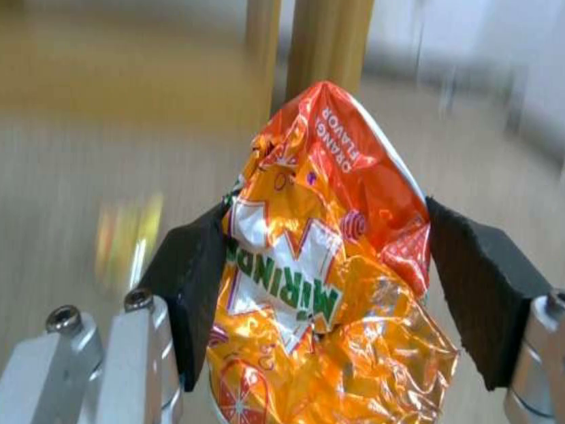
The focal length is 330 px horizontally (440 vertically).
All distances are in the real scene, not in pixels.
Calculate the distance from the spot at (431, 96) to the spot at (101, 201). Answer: 113.5 cm
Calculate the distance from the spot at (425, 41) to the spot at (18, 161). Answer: 130.7 cm
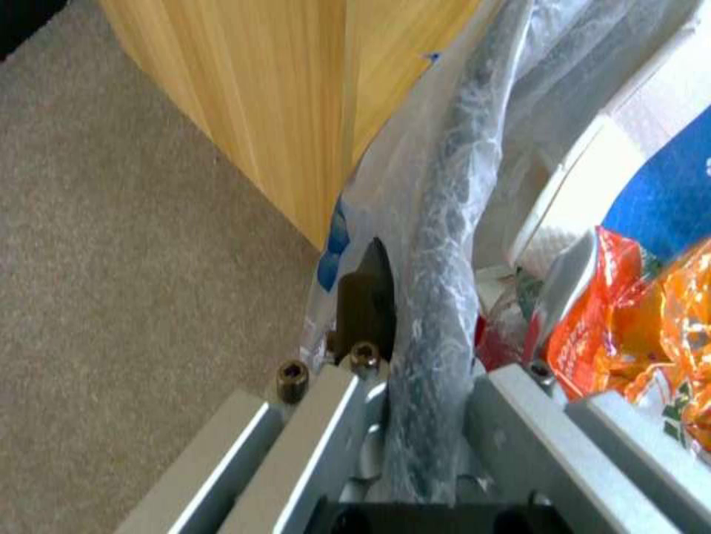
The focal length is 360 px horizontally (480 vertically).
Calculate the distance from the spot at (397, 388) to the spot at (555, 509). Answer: 4.0 cm
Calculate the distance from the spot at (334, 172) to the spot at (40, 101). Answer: 44.5 cm
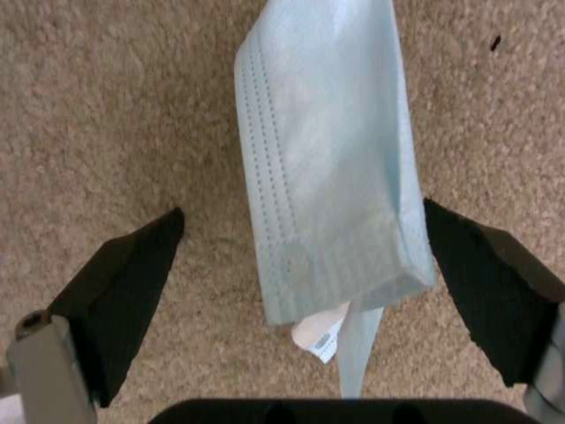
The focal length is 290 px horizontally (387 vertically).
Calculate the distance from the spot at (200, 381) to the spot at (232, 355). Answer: 1.8 cm
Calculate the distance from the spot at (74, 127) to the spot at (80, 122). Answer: 0.3 cm
